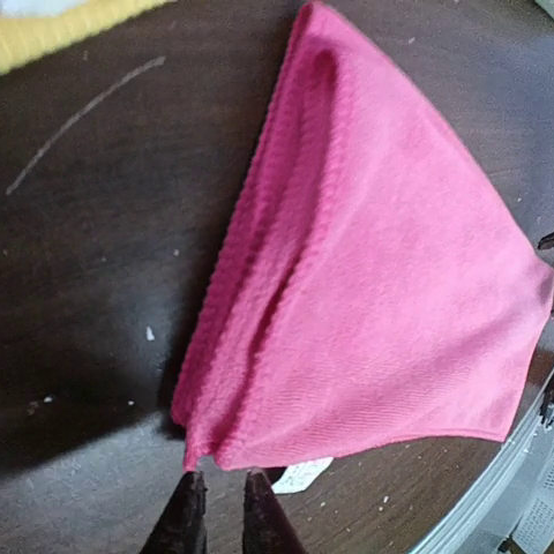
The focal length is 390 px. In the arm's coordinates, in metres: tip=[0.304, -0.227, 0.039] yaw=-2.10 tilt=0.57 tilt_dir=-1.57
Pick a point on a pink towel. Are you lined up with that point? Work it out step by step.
Pink towel: pixel (375, 314)
Spot straight below the gripper: (192, 454)
Gap right in the picture ≈ 0.075 m
Gap up in the picture ≈ 0.037 m
Picture right, in the arm's axes = (cos(yaw), sin(yaw)) = (cos(-2.10), sin(-2.10)) = (-0.505, -0.863)
Picture up, in the arm's axes = (-sin(yaw), cos(yaw)) = (0.863, -0.505)
Move = gap right × picture right + gap up × picture up = 0.075 × (-0.505, -0.863) + 0.037 × (0.863, -0.505) = (-0.006, -0.083) m
Goal = tip + move = (0.304, -0.227) + (-0.006, -0.083) = (0.298, -0.310) m
Length of the move = √((-0.006)² + (-0.083)²) = 0.083 m
Lined up (within 0.02 m)? 0.083 ≥ 0.02, so no
